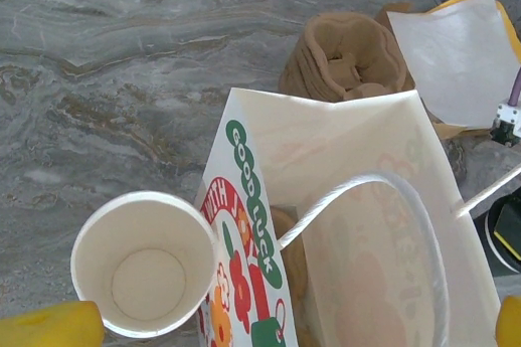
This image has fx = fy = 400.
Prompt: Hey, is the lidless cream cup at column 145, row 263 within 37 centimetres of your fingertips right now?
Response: yes

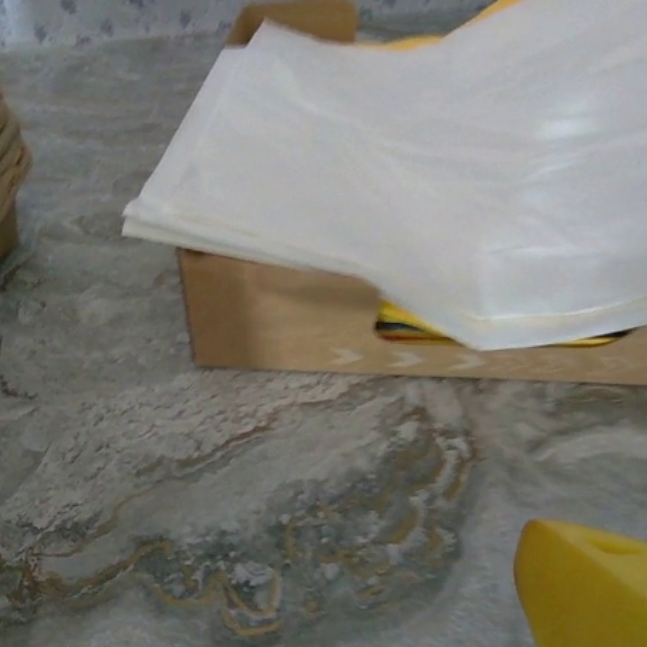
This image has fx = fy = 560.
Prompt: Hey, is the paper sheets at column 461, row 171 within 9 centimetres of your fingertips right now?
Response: no

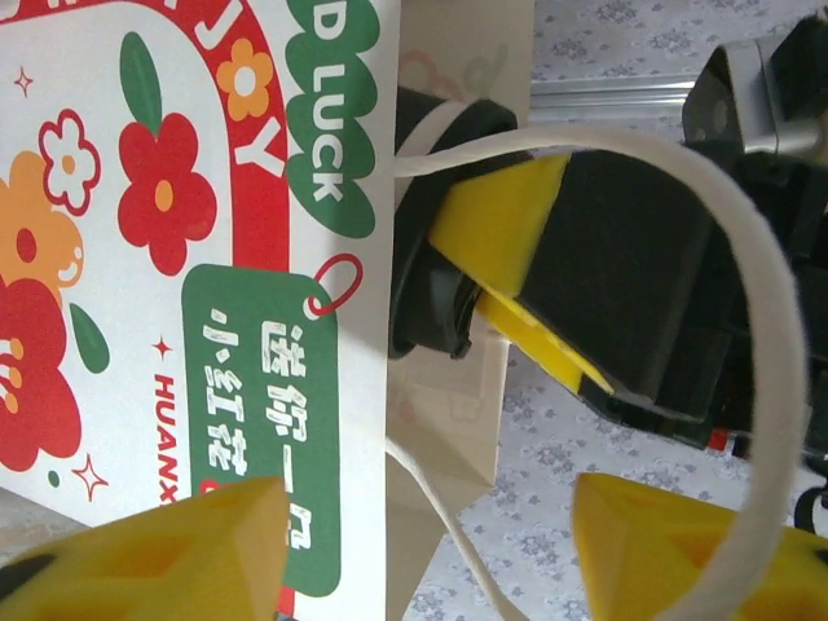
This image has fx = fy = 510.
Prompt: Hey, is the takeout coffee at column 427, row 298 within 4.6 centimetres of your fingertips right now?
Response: no

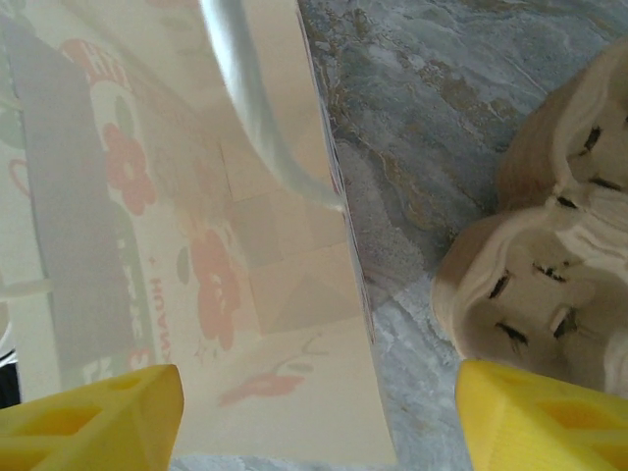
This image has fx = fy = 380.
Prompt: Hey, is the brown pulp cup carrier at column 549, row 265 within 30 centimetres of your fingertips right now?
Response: yes

